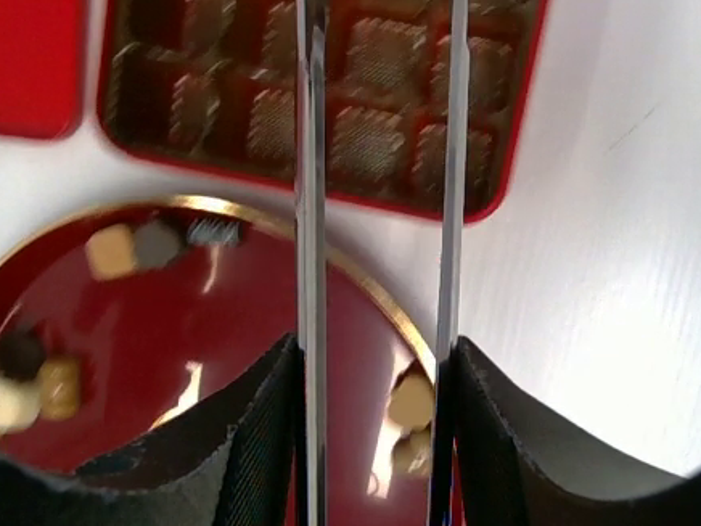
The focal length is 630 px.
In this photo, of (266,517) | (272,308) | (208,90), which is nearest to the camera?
(266,517)

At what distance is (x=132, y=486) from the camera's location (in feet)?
0.203

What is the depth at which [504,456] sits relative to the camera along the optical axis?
0.078 m

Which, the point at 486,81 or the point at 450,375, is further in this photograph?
the point at 486,81

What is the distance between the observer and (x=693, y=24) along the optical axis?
275mm

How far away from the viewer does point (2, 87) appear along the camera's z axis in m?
0.347

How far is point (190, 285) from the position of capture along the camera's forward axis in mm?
339

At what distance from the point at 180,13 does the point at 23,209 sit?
5.62 inches

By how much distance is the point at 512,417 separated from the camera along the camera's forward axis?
93 mm

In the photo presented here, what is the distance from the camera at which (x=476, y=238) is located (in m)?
0.307

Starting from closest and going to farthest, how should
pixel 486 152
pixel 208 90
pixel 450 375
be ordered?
pixel 450 375, pixel 486 152, pixel 208 90

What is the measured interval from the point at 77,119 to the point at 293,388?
0.275m

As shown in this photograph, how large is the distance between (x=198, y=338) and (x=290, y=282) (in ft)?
0.200

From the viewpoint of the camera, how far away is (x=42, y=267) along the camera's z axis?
0.352 meters

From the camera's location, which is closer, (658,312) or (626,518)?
(626,518)

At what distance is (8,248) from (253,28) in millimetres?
189

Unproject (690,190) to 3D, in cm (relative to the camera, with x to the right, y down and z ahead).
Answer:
(15.9, -3.4, 28.4)

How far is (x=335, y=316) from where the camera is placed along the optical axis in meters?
0.324

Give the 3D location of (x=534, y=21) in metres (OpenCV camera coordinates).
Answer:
(0.071, -0.093, 0.239)

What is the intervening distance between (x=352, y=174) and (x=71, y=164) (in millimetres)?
156

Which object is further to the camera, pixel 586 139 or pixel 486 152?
pixel 586 139

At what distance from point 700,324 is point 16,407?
0.362 meters

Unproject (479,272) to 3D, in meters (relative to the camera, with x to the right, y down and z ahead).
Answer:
(0.064, 0.005, 0.309)
